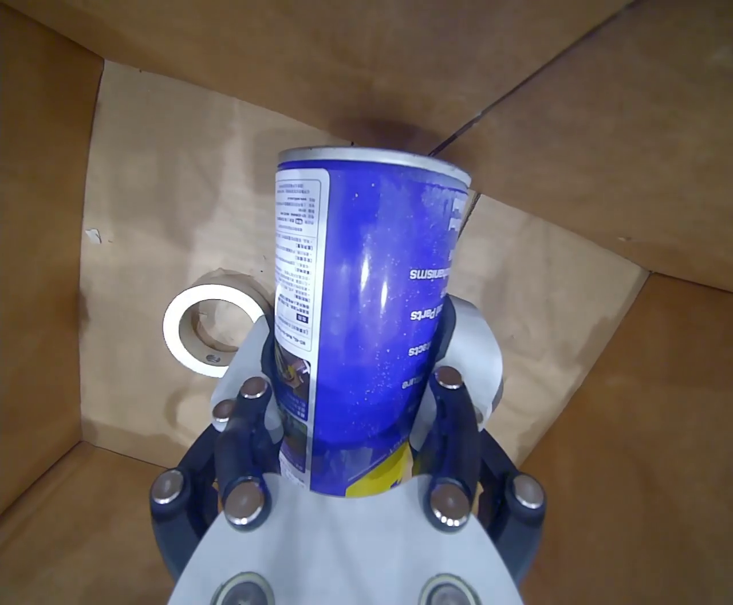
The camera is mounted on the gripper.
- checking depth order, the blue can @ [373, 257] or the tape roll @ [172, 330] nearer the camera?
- the blue can
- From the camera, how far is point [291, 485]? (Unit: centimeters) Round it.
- 6 cm
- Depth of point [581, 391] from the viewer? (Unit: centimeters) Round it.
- 16 cm
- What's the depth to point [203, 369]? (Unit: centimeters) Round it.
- 14 cm
